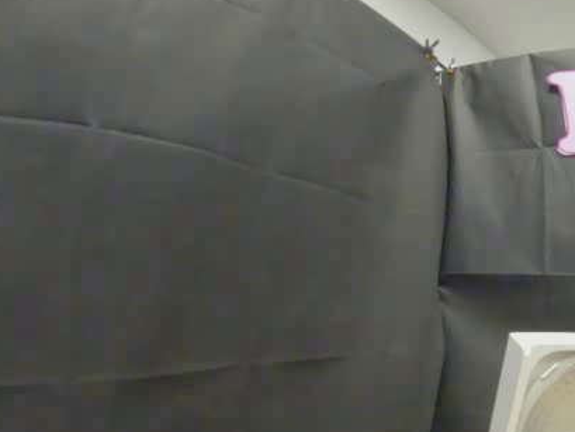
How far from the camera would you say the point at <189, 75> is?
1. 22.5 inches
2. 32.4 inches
2
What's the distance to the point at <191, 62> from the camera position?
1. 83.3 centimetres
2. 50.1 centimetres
1
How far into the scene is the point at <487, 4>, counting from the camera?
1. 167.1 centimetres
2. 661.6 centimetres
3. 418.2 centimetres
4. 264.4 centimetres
4
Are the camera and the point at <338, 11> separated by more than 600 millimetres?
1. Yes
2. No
1
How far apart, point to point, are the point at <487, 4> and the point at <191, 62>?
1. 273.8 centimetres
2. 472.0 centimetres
1
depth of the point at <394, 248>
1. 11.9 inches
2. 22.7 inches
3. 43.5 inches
3
